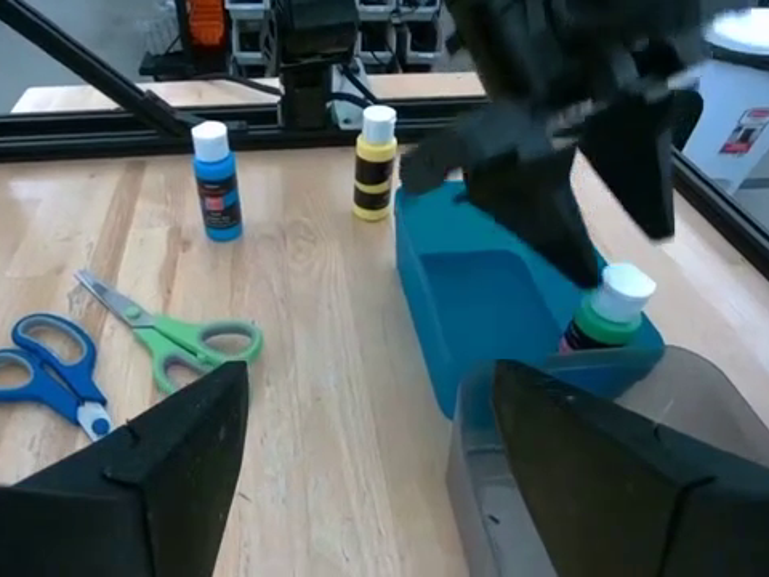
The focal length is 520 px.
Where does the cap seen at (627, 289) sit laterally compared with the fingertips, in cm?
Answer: From here, 15.5 centimeters to the right.
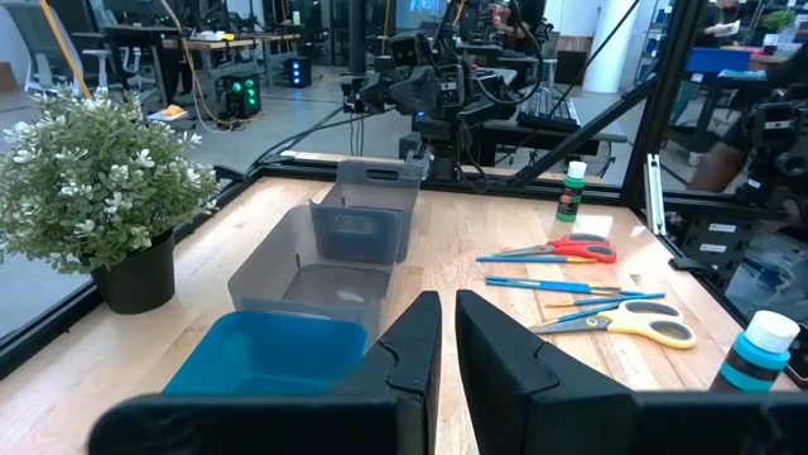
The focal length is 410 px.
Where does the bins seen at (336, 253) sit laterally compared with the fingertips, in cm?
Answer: From here, 10.5 centimeters to the left.
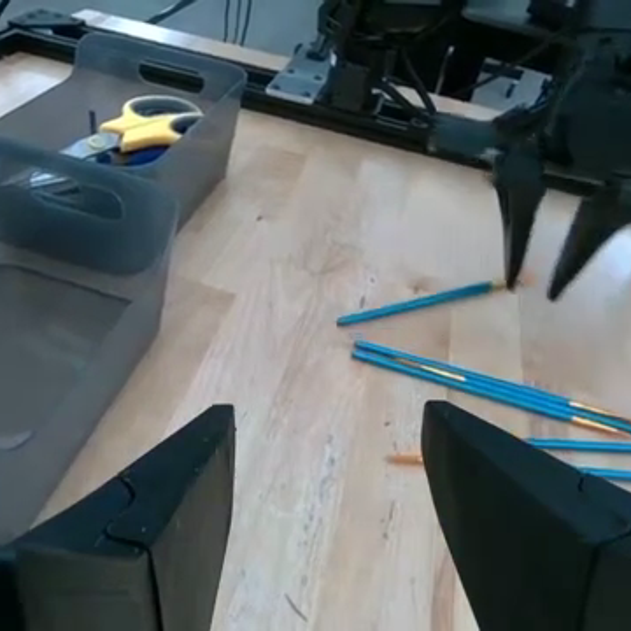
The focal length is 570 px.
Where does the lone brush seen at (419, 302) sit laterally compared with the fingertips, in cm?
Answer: From here, 8.9 centimeters to the right.
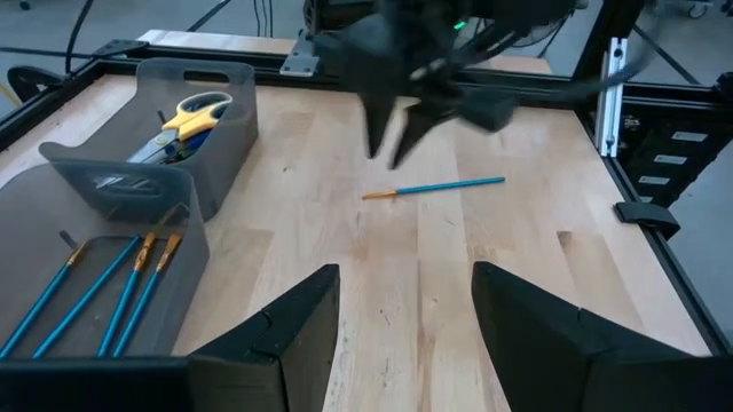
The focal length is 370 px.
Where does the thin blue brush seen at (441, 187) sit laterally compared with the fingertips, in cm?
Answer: From here, 6.8 centimeters to the right.
